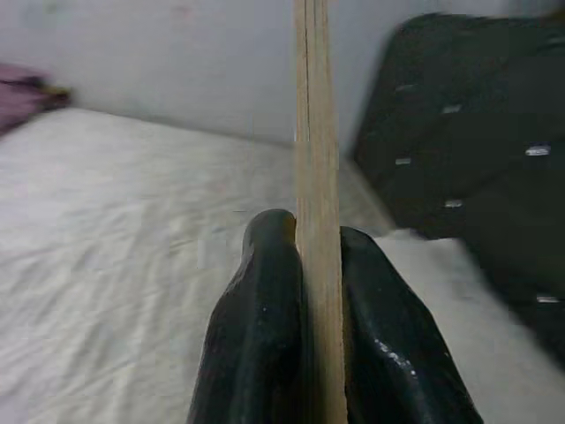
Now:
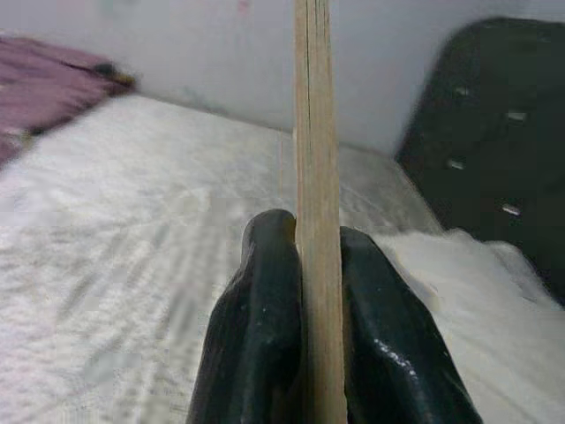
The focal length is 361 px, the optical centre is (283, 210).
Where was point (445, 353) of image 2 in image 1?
on the gripper
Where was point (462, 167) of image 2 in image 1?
[409, 163]
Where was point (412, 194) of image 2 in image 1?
[365, 193]
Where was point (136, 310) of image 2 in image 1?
[51, 345]
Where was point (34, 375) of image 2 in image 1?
out of view
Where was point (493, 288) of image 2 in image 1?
[428, 288]
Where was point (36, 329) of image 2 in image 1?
out of view
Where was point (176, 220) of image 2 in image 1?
[107, 240]
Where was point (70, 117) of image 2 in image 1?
out of view
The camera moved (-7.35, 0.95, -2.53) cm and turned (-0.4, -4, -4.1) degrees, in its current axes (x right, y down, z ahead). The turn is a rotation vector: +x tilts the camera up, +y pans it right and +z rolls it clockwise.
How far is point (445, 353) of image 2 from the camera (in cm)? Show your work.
Same point in image 1: it moves with the camera, so can't triangulate
Estimated depth ≈ 5.8 cm
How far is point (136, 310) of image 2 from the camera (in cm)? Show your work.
Same point in image 1: (51, 345)
Lens distortion: small
Without the rotation = (51, 345) rotated by (0.4, 4, 4.1) degrees = (77, 321)
Parallax in x = 77 − 136 = -59 px
Pixels from centre = 77 − 283 = -206 px
Depth = (focal length × move right − pixels from centre × move ahead) / parallax = (361 × (-7.35) − (-206) × (-2.53)) / (-59) = (-2653.35 − 521.18) / (-59) = -3174.53 / (-59) = 53.8 cm
